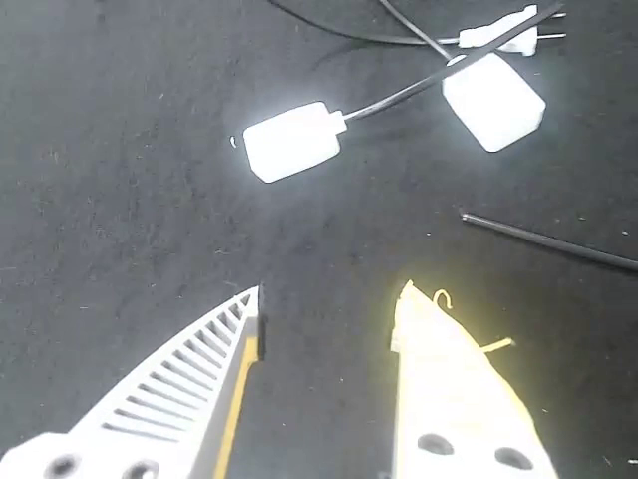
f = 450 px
Query: Of the surface at 161,168 and the surface at 347,304, is the latter farther from the camera?
Result: no
Query: I'd like the distance from the camera to the small white socket block at 290,139. [centimeters] Roughly is fine.
Result: 25
Query: ok so the surface at 279,194 and the surface at 119,418, which one is further away from the camera in this shot
Result: surface at 279,194
Query: Who is nearer to the camera, the surface at 26,31 or the surface at 274,44?
Result: surface at 274,44
Query: Compute the depth of the surface at 164,292 in camera coordinates. [centimeters] Roughly is fine.
Result: 27
Query: Please compute the straight-line distance between the surface at 161,168 and the small white socket block at 290,139. [centimeters] Roughly is fine.
Result: 10
